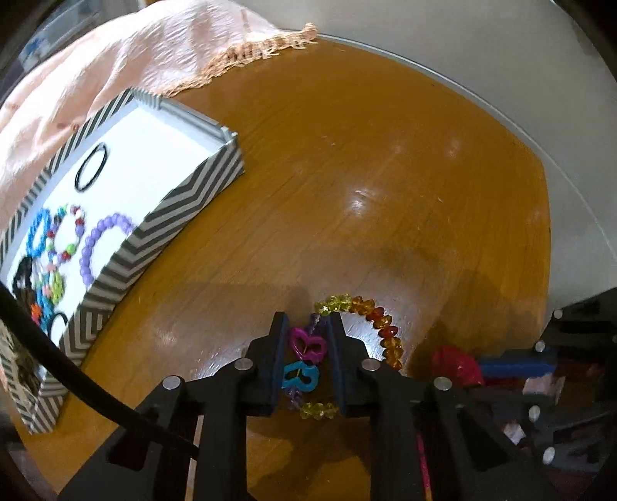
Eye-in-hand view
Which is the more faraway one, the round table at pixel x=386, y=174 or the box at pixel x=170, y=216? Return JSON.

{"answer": "round table"}

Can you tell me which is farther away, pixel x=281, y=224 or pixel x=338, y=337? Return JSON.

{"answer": "pixel x=281, y=224"}

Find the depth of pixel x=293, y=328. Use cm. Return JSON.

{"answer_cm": 11.9}

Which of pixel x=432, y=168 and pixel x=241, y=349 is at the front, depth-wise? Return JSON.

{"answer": "pixel x=241, y=349"}

